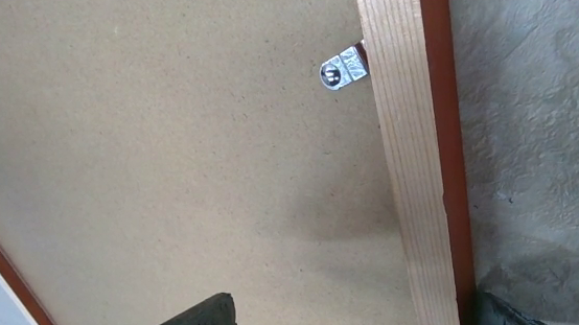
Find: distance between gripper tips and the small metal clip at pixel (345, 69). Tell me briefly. Close to 73 mm.
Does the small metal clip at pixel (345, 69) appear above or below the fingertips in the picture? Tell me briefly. The small metal clip at pixel (345, 69) appears above the fingertips in the picture.
